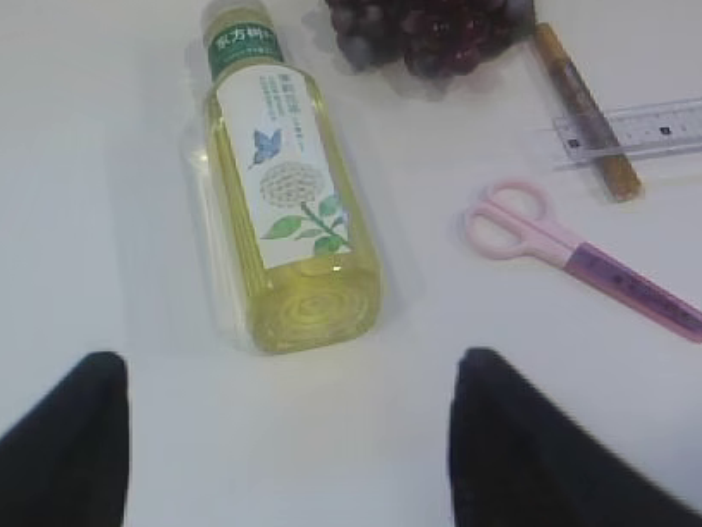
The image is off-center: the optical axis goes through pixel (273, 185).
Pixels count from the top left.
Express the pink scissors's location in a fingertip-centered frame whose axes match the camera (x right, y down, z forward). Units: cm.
(13.2, -0.5, 29.9)

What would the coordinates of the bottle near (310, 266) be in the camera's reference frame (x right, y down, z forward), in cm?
(1.5, 3.2, 34.3)

